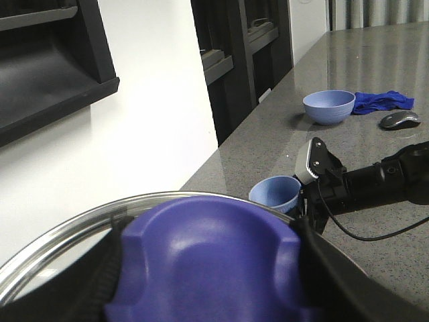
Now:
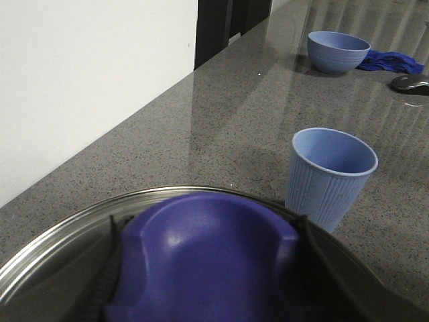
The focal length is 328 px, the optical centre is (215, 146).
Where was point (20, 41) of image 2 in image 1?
[99, 172]
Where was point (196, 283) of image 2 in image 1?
moved
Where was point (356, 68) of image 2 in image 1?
[351, 114]
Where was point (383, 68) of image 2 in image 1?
[377, 109]
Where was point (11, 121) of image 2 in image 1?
hidden
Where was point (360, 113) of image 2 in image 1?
[350, 156]
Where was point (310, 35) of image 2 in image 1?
[304, 99]
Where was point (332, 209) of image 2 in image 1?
hidden
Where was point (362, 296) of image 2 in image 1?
on the gripper
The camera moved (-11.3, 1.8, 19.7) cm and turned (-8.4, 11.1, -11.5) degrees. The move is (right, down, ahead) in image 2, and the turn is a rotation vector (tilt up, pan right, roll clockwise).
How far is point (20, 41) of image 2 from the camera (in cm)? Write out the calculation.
In image 1: (99, 172)
Lens distortion: small
Corrected for the turn = (99, 172) rotated by (8.4, -11.1, 11.5) degrees = (23, 91)
Shift in y = 91 - 41 = 50 px
Pixels from centre = 91 - 146 = -55 px
Depth = (focal length × move down - pixels from centre × move ahead) / shift = (328 × 1.8 - (-55) × 19.7) / 50 = (590.4 - (-1083.5)) / 50 = 1673.9 / 50 = 33.5 cm
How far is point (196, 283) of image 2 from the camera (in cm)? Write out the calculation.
In image 1: it moved, so can't triangulate
Estimated depth ≈ 9.1 cm
